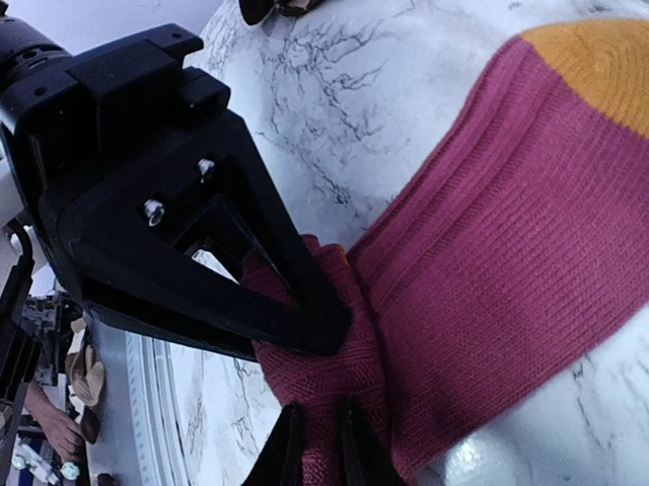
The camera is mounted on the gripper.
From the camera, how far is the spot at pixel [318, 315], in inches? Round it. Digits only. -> 4
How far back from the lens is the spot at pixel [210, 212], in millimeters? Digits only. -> 124
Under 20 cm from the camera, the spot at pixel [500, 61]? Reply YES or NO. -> YES.
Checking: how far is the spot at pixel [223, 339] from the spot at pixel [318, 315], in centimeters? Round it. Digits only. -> 3
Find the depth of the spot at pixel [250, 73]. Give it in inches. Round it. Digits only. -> 9
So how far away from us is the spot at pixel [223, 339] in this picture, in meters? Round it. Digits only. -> 0.10
